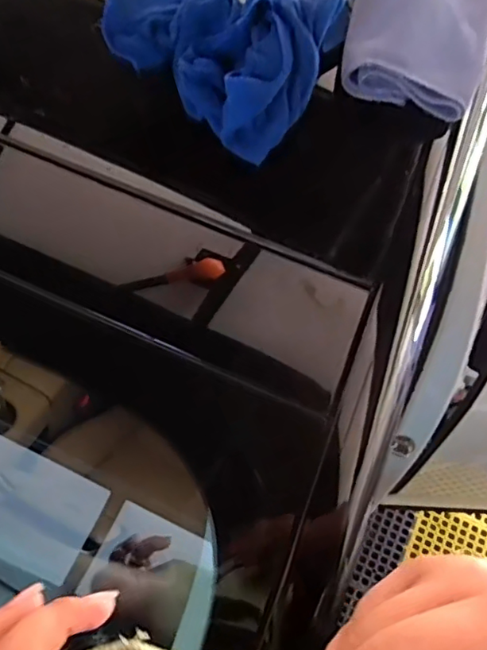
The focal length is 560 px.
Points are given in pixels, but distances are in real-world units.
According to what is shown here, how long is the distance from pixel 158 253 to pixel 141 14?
22.23 inches

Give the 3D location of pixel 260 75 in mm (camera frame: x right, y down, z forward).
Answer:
(11, -191, 457)

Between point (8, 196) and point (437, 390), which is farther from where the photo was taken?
point (437, 390)

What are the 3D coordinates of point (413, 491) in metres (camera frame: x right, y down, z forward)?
(0.598, 0.595, 1.979)

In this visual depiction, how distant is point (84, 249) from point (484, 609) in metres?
1.007

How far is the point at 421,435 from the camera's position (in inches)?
48.69

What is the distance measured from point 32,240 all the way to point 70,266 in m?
0.109

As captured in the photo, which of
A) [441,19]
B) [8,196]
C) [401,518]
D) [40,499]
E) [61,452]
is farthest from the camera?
[401,518]

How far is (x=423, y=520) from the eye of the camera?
2.013m

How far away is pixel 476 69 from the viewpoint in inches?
20.30

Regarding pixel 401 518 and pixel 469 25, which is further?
pixel 401 518

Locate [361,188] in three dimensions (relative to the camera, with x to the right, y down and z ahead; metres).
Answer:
(0.212, -0.246, 1.079)

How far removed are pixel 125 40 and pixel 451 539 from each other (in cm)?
199.3

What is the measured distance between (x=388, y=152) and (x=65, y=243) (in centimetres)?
60.1

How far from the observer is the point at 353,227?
113.7 cm

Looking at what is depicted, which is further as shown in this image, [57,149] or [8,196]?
[57,149]

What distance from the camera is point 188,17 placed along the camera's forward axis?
0.507m

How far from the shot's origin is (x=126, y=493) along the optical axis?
1.373 metres

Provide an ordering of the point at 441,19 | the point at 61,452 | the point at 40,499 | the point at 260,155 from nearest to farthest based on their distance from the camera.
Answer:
the point at 260,155
the point at 441,19
the point at 40,499
the point at 61,452

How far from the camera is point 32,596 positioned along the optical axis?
235mm

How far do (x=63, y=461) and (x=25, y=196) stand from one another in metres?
0.660

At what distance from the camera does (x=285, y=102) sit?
46.6 cm

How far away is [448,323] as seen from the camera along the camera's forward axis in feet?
3.467
